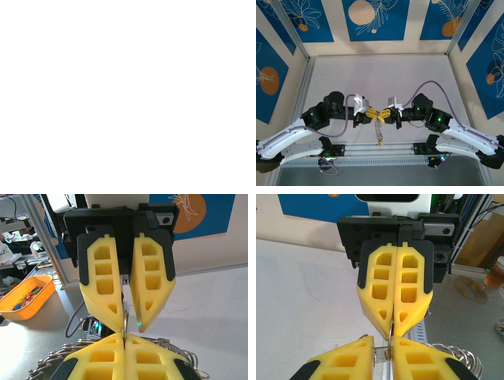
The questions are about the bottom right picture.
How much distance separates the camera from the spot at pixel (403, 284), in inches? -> around 4.0 inches
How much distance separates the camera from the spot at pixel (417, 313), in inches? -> around 3.8 inches
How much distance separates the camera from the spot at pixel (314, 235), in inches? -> around 28.4 inches
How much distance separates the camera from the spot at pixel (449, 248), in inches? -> around 5.5 inches
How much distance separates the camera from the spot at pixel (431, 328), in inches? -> around 19.2 inches
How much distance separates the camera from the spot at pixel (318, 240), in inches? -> around 28.9 inches
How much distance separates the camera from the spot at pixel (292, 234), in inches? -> around 28.6 inches
